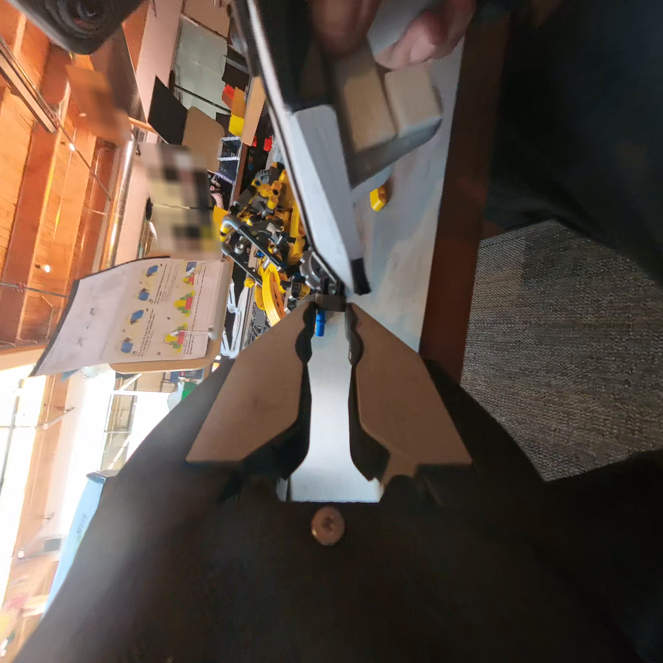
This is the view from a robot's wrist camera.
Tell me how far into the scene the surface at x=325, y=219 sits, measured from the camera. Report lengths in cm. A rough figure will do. ~11 centimetres.
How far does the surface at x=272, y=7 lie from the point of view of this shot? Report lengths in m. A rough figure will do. ~0.08 metres.
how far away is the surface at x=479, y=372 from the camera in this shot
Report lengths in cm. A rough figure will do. ~85 centimetres.
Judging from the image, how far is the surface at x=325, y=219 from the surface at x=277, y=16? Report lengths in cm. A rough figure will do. ~6 centimetres.
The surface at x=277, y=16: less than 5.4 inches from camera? Yes.
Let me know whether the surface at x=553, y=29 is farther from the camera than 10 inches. No.
